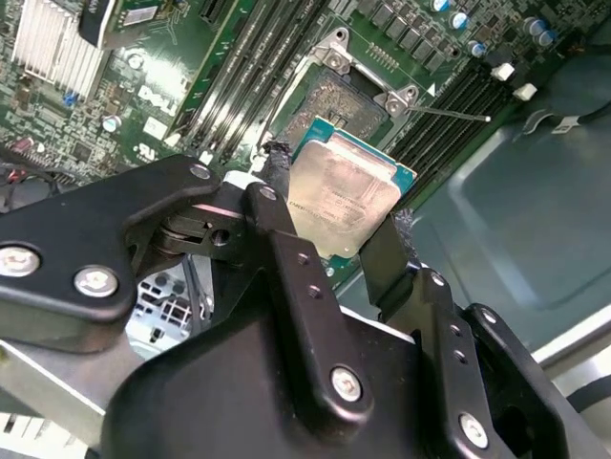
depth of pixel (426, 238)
25.9cm
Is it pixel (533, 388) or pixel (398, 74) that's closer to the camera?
pixel (533, 388)
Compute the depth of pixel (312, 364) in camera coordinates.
6.2cm
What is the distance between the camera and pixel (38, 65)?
22.3cm
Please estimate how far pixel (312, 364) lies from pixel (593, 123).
20.9cm
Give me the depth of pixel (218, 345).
6.4cm
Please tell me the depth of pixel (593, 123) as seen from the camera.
19.1cm
